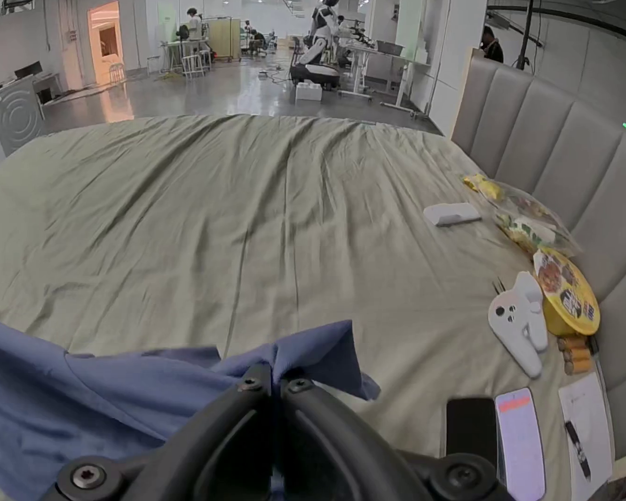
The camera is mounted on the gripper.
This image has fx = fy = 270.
From the camera, how far is the spot at pixel 321,323 in millimetres?
The camera is separated from the spot at pixel 321,323 by 311 mm.
Which of the two, the spot at pixel 414,337 or the spot at pixel 338,273, is further from the camera?
Looking at the spot at pixel 414,337 and the spot at pixel 338,273, the one further back is the spot at pixel 338,273.
How far is the spot at pixel 90,189 from where the picture was taken in millimetres?
The spot at pixel 90,189 is at a depth of 443 mm.
